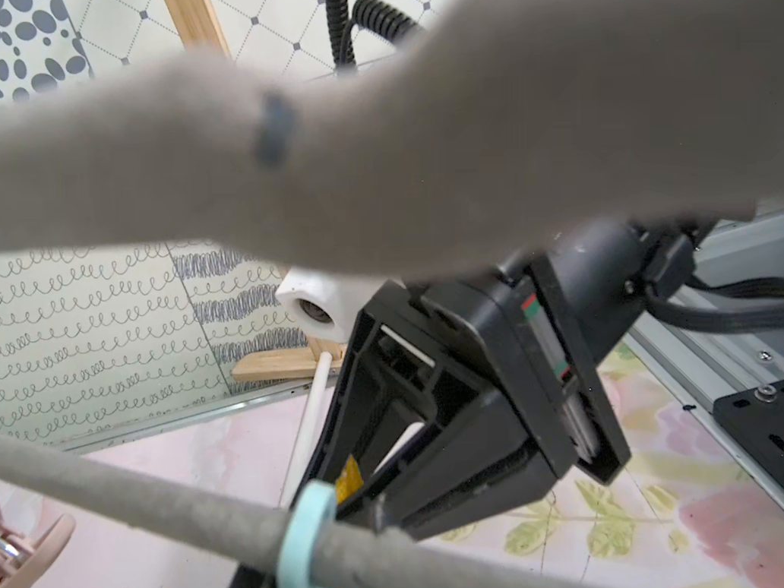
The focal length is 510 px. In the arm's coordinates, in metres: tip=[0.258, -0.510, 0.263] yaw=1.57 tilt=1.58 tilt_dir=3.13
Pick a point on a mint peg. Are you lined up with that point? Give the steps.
Mint peg: at (296, 576)
Going straight down, the gripper lands: below the picture
Offset right in the picture ≈ 0.003 m
Offset up in the picture ≈ -0.021 m, after correcting for the viewing angle (in raw pixels, the point is above the landing spot)
Picture right, in the arm's axes = (cos(yaw), sin(yaw)) = (cos(1.57), sin(1.57)) = (0.001, 1.000)
Picture up, in the arm's axes = (-sin(yaw), cos(yaw)) = (-1.000, 0.001)
Move = offset right * picture right + offset up * picture up = 0.003 * (0.001, 1.000) + (-0.021) * (-1.000, 0.001) = (0.021, 0.003) m
Target = tip + move = (0.258, -0.510) + (0.021, 0.003) = (0.279, -0.507) m
Distance to move = sqrt(0.021^2 + 0.003^2) = 0.021 m
Lined up (within 0.02 m)? 0.021 >= 0.02, so no
